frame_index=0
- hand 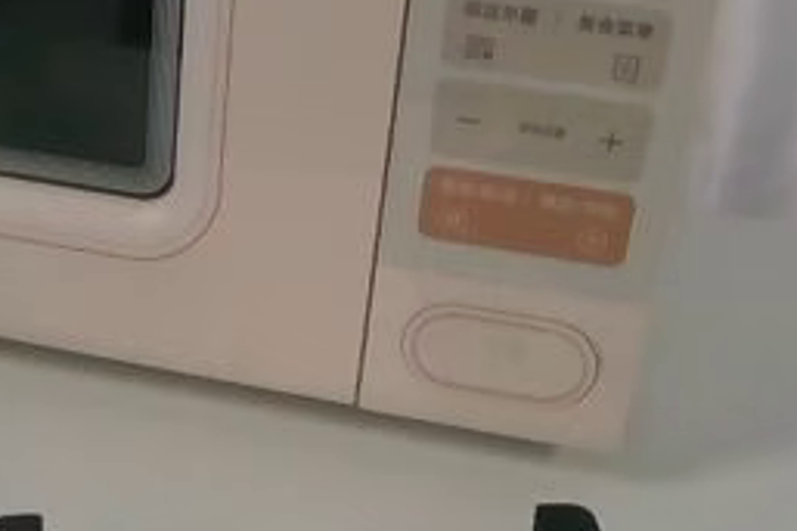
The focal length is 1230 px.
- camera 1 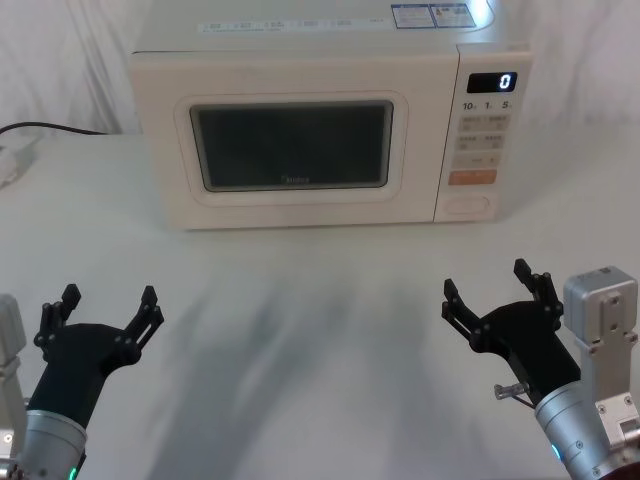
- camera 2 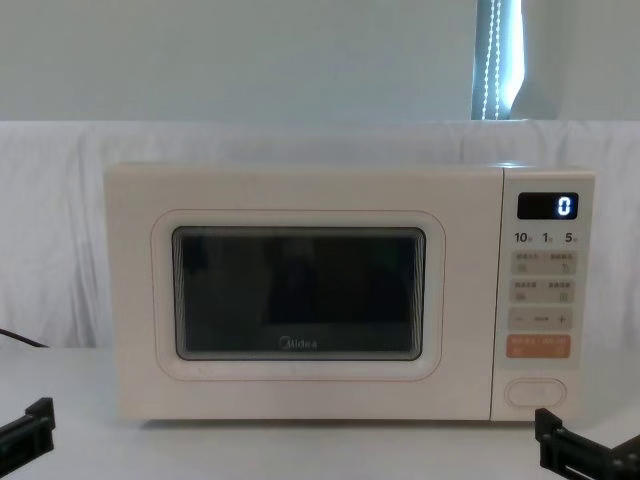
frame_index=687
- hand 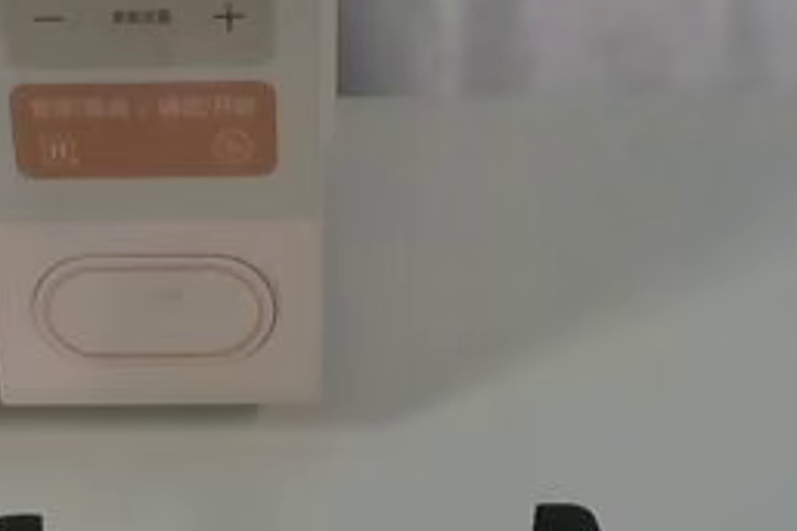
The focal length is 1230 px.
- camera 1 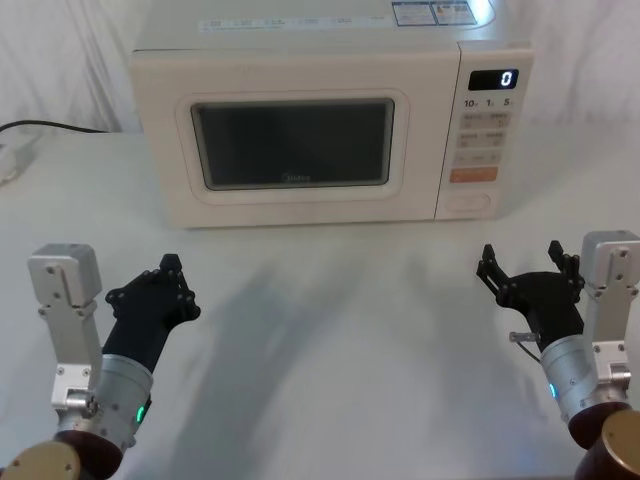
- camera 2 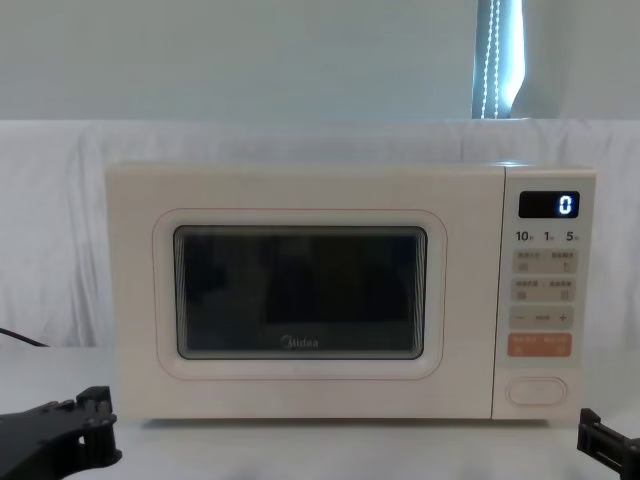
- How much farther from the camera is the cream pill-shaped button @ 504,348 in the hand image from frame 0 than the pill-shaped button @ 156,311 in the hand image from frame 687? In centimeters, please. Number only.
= 7.3
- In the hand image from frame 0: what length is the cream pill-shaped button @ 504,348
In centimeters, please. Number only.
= 5.9
